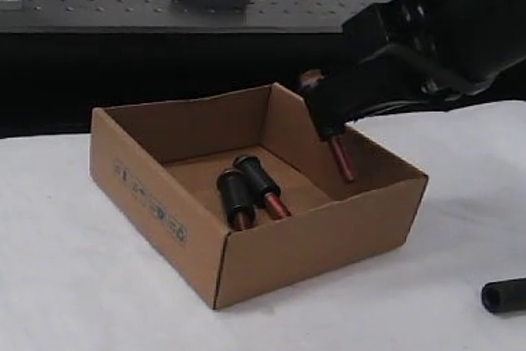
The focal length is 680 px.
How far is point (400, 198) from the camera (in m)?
0.388
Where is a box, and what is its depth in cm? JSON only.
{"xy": [189, 147], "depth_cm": 46.9}
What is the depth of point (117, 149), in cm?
39.0
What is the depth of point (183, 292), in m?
0.356
